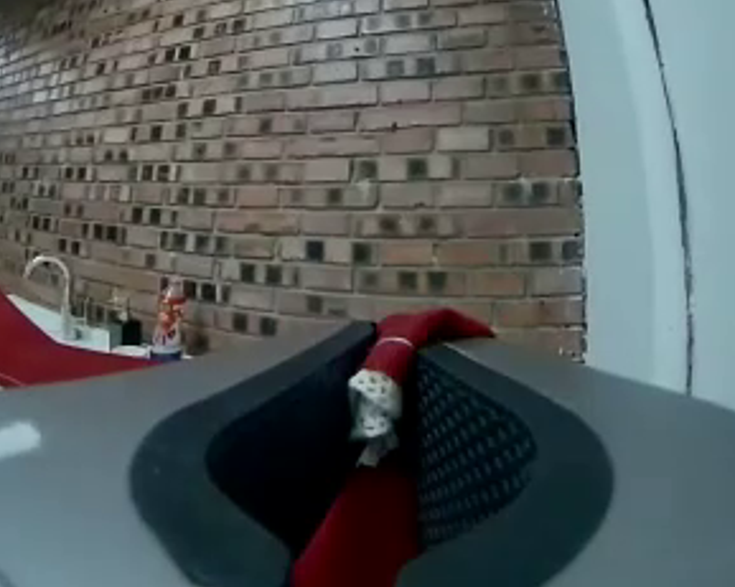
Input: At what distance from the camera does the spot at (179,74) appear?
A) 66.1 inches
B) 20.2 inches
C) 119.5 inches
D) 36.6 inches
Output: D
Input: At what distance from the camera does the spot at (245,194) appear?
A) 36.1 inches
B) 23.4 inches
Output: A
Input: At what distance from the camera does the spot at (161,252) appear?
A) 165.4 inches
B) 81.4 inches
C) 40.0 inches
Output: C
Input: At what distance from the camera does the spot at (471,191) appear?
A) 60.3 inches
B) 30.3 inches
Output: B
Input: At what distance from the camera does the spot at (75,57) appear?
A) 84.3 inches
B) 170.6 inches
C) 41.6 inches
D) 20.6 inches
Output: C
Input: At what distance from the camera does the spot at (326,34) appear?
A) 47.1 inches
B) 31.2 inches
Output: B
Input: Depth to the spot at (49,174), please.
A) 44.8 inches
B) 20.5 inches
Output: A
